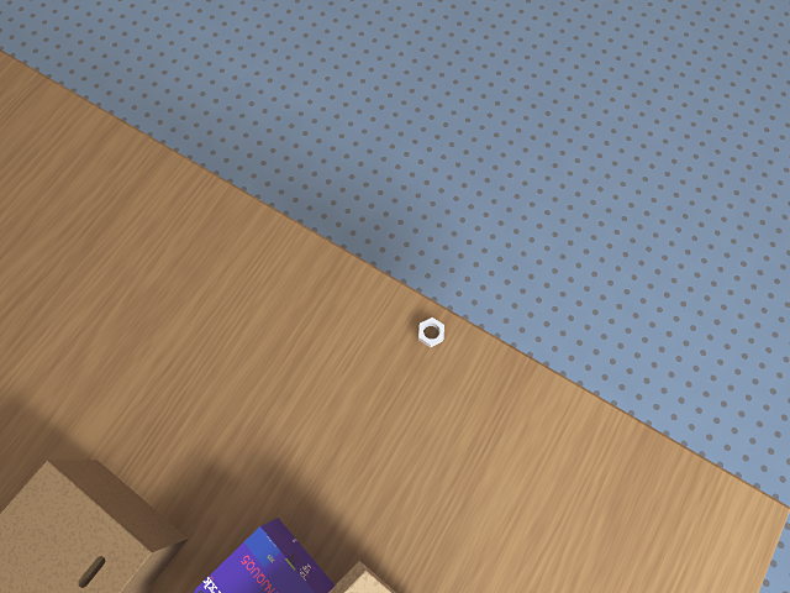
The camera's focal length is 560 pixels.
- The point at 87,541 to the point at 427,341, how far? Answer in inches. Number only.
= 8.5
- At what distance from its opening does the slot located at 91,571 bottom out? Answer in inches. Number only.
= 0.4
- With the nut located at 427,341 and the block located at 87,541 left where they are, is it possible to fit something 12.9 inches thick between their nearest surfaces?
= No
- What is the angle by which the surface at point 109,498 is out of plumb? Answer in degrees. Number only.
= 0
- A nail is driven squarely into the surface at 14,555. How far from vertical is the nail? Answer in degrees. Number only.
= 0
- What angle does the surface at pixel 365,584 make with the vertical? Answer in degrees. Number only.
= 49
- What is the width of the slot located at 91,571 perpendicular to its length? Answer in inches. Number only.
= 0.2
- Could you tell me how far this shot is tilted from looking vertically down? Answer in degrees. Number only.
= 16
